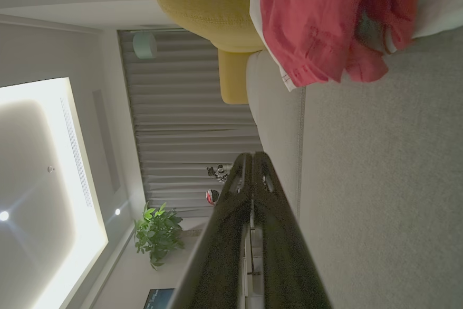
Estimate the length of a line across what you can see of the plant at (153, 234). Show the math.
Actual size ≈ 66.9 cm
Endpoints: (136, 247), (177, 216)
Apparent size = √((177 - 136)² + (247 - 216)²) = 51 px
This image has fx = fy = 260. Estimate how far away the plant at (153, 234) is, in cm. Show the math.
Distance = focal length · actual size / apparent size = 260 · 66.9 / 51 = 341.1 cm
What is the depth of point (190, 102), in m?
3.902
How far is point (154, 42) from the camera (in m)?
3.175
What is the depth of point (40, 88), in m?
2.445
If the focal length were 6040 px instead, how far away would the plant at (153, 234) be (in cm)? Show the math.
Distance = focal length · actual size / apparent size = 6040 · 66.9 / 51 = 7923.1 cm
